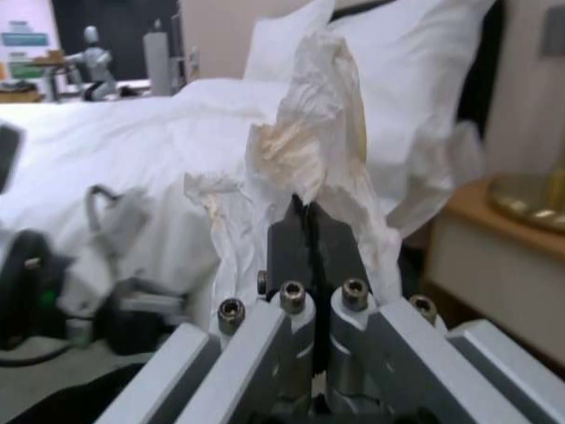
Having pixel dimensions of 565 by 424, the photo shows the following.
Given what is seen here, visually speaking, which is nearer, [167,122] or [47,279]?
[47,279]

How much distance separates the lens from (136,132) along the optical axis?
81.8 centimetres

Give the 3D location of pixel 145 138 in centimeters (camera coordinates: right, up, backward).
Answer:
(-34.1, 13.8, -75.2)

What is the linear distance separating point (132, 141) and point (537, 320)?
2.969ft

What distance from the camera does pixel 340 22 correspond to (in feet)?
4.369

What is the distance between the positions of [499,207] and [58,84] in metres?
4.665

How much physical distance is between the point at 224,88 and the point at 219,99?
0.190 metres

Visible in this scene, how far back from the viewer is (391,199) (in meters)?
0.613

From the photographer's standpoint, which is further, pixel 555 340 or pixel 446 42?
pixel 446 42

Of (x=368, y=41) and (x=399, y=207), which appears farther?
(x=368, y=41)

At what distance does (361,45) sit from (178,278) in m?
0.879

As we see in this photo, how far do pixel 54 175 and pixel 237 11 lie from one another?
207.5 cm

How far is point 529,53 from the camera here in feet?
2.849

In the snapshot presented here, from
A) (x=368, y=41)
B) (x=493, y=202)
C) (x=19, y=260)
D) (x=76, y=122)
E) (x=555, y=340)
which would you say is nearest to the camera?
(x=19, y=260)

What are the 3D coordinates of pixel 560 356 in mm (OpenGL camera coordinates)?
(506, -198, -561)

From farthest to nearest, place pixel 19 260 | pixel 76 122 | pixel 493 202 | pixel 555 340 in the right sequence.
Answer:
pixel 76 122, pixel 493 202, pixel 555 340, pixel 19 260

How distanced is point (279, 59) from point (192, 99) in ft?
1.651

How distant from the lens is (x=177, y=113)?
3.431ft

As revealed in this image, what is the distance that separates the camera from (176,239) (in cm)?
48.7

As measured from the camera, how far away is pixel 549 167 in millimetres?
855

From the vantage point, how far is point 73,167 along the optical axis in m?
0.538

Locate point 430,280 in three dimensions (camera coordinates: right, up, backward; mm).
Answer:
(376, -130, -778)

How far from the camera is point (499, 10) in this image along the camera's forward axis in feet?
2.937
